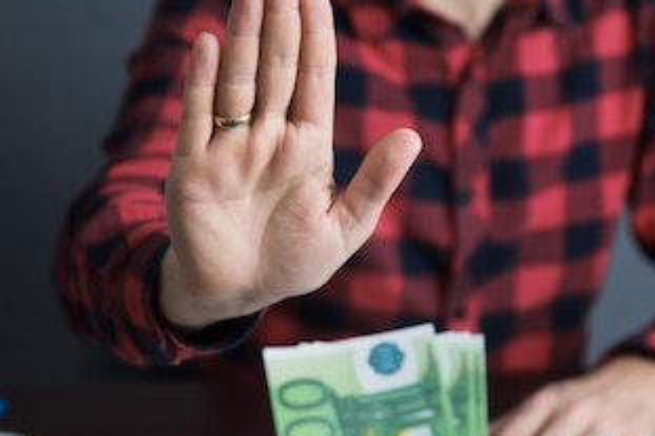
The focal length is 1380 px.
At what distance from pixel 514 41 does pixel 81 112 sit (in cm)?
90

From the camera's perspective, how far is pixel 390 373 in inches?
34.2

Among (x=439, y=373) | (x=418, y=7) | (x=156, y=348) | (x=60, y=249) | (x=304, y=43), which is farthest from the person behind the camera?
(x=418, y=7)

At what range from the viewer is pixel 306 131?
3.51 ft

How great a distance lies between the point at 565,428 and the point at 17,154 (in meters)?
1.46

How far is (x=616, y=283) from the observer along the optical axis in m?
2.66

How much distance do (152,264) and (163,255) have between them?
0.01m

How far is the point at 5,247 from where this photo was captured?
2.51m

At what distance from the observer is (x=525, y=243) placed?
194 centimetres

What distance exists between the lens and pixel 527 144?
6.28ft

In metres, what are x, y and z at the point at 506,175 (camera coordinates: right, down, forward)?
(0.25, -0.06, 1.91)

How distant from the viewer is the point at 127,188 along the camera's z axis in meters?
1.48

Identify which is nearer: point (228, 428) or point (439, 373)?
point (439, 373)

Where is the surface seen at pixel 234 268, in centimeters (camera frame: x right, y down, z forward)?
(-7, 4, 109)

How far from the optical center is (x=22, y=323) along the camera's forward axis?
8.36 feet

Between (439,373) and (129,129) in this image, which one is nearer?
(439,373)

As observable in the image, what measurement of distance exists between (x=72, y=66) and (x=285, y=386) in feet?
5.57

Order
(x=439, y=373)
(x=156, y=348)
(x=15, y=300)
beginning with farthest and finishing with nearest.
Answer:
1. (x=15, y=300)
2. (x=156, y=348)
3. (x=439, y=373)

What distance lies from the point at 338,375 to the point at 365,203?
24 cm

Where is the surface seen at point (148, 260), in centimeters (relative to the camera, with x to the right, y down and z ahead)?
(-16, 4, 125)

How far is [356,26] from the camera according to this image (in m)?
1.86

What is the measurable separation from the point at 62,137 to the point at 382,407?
1.71 meters

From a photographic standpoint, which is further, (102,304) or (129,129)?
(129,129)
